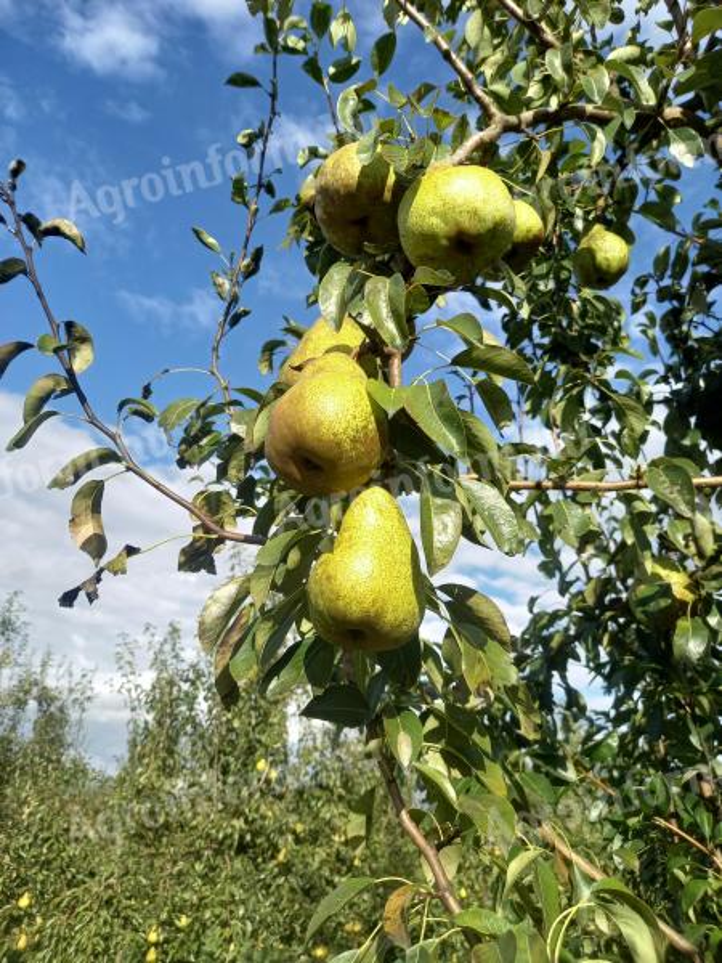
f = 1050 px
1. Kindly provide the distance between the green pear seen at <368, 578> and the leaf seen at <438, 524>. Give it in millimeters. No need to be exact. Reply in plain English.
Just about 54 millimetres.
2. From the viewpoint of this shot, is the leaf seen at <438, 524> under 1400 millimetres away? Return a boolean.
true
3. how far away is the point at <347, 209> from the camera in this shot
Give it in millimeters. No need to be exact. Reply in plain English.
716 millimetres, roughly.
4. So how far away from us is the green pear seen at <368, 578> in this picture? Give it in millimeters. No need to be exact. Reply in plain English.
Maybe 617 millimetres.
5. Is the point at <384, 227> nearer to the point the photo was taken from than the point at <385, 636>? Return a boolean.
false
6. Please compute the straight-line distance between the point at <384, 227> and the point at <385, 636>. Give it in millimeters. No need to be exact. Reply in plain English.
About 286 millimetres, straight-line.
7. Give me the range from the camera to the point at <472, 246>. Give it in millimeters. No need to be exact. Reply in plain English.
It's about 690 millimetres away.
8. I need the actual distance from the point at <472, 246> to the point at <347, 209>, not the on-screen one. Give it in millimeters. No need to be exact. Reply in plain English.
I'd say 92 millimetres.
